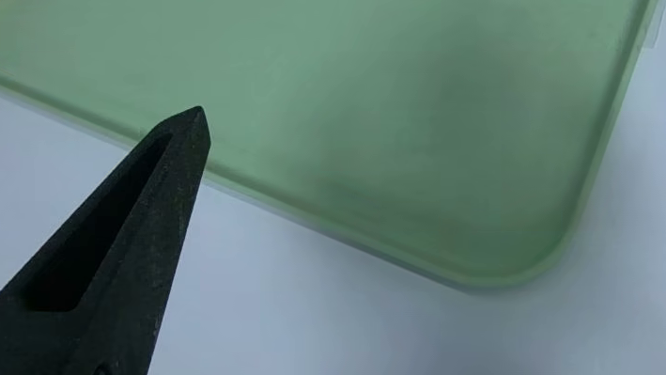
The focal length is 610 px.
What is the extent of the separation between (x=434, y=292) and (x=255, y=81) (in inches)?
4.82

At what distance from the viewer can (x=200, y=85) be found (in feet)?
0.94

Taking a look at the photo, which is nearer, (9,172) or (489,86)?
(489,86)

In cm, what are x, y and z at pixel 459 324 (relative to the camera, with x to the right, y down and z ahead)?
(4.7, 5.0, 22.5)

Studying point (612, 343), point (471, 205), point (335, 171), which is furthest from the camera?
point (335, 171)

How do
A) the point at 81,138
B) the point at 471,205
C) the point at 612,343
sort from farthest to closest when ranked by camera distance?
the point at 81,138, the point at 471,205, the point at 612,343

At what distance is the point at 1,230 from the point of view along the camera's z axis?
1.015 feet

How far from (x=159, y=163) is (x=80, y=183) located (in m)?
0.22

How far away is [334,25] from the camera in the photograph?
0.877ft

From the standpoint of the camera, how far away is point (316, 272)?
0.25 m

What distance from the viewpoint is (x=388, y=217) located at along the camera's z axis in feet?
0.79

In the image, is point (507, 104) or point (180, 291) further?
point (180, 291)

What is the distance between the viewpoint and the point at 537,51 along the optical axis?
0.23 meters

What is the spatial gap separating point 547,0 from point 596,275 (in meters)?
0.11

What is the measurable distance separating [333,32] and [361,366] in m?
0.14

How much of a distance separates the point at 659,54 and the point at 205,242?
0.20m

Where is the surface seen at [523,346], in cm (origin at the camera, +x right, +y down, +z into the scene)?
(6.8, 5.7, 21.5)

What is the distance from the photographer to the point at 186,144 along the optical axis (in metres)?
0.11

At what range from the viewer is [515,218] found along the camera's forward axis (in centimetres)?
22.4

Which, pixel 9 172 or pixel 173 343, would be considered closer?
pixel 173 343

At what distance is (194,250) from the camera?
10.64 inches

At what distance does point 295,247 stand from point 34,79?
172 millimetres

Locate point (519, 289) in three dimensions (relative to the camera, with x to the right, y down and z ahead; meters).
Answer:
(0.068, 0.037, 0.220)
